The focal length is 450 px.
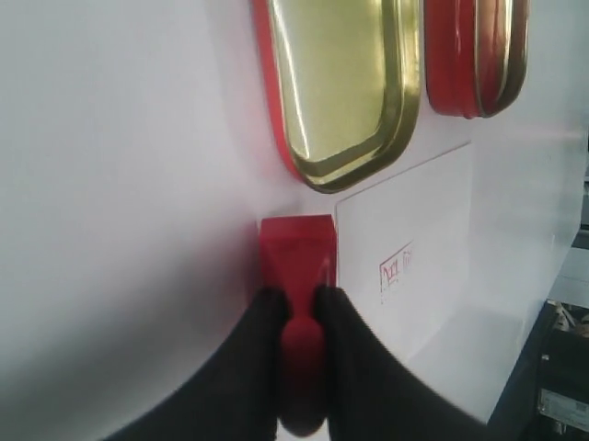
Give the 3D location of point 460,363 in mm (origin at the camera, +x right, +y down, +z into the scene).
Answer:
(111, 108, 302)

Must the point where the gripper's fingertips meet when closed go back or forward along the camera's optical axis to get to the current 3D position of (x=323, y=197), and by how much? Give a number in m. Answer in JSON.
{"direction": "forward", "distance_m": 0.043}

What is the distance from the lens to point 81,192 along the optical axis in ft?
0.317

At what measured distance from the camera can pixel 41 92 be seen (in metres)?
0.089

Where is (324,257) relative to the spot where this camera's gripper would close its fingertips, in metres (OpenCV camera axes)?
(0.006, -0.017, -0.003)

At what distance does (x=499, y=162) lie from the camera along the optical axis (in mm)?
318

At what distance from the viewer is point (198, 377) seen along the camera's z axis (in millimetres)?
77

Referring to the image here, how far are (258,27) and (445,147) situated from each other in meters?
0.148

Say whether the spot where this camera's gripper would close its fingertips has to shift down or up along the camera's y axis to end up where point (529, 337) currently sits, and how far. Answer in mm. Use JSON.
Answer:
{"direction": "down", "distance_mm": 114}

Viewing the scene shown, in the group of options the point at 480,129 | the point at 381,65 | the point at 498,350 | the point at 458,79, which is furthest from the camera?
the point at 498,350

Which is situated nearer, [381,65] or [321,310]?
[321,310]

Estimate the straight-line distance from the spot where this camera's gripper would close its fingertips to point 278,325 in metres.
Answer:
0.020

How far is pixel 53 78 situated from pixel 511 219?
34.9cm

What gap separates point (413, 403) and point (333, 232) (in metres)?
0.059

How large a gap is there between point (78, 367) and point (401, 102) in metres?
0.147

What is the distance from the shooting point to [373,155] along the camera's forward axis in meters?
0.175

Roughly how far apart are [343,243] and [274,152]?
0.054 meters

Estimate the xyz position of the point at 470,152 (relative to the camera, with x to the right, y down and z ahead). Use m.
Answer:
(0.106, -0.028, 0.271)

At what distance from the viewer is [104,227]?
0.101 m

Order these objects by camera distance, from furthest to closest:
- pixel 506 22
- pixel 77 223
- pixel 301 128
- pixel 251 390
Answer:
1. pixel 506 22
2. pixel 301 128
3. pixel 77 223
4. pixel 251 390

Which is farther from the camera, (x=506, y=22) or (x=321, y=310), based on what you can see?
(x=506, y=22)

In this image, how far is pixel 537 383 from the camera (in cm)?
50.1

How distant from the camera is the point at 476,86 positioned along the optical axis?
8.04 inches

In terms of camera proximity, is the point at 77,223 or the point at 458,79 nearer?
the point at 77,223

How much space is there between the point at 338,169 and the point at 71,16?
9.5 centimetres

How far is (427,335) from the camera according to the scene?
24.9 cm

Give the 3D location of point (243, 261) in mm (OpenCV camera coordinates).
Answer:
(-15, 18, 133)
